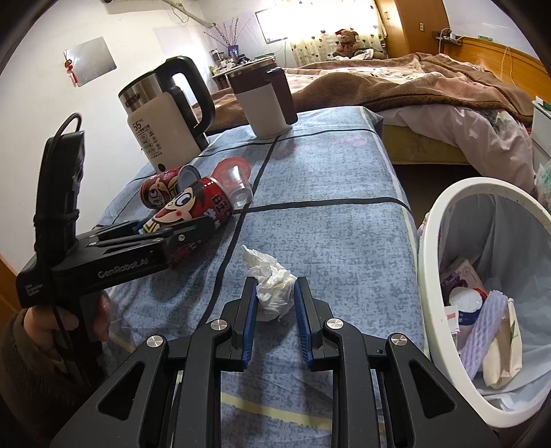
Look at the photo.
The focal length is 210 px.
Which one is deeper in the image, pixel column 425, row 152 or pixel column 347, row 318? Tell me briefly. I think pixel column 425, row 152.
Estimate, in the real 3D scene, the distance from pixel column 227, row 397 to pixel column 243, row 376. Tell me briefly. Approximately 1.9 cm.
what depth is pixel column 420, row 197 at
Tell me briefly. I'd estimate 63.0 cm.
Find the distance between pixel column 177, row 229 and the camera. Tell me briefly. Looks like 15.8 cm.
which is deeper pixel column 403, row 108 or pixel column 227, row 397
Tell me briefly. Pixel column 403, row 108 is deeper.
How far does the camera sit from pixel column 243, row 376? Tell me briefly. Roughly 11.0 cm.
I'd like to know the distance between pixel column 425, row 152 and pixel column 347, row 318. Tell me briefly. Around 72.1 cm, point to point.
